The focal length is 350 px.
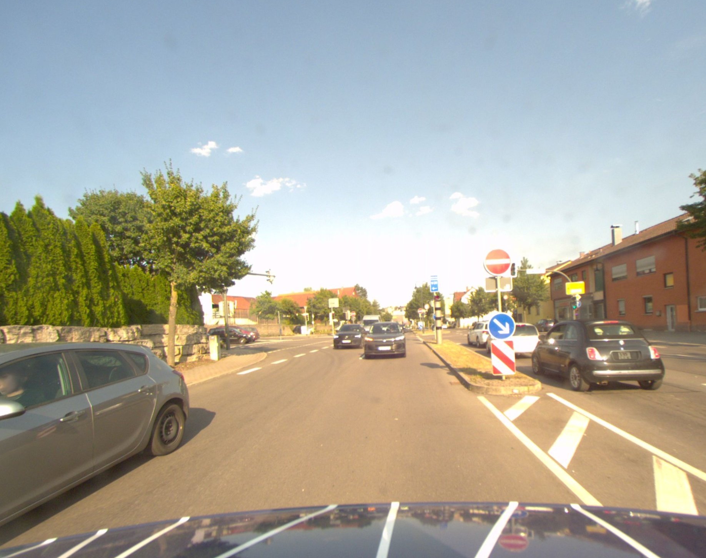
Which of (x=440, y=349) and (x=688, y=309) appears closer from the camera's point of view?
(x=440, y=349)

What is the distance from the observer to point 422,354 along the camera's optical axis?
652 inches

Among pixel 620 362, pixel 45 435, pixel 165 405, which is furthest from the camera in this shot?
pixel 620 362

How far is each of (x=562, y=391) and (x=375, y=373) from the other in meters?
6.18

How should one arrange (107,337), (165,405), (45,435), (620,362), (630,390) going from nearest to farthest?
(45,435) < (165,405) < (620,362) < (630,390) < (107,337)

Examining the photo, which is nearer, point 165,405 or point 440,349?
point 165,405

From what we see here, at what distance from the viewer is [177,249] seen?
14.8 m

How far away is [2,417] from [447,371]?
32.4ft

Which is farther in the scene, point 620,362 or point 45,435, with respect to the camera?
point 620,362

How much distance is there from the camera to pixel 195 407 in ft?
25.2

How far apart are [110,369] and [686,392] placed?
9.95 metres

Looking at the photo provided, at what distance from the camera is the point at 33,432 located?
294 cm

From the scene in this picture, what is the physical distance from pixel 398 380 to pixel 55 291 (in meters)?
9.17

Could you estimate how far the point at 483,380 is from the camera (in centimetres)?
791

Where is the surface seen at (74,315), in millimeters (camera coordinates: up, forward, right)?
(-1101, 10506, -7420)

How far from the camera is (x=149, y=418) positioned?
4163 millimetres

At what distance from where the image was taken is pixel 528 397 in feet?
20.9

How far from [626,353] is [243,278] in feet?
46.9

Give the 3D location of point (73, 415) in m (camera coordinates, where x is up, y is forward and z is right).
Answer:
(-1.26, 3.37, -2.49)

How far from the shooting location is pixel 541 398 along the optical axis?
667 centimetres

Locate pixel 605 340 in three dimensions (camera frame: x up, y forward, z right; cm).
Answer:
(-133, 693, 558)

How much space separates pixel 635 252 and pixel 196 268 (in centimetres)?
3157

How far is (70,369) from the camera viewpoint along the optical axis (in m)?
3.65
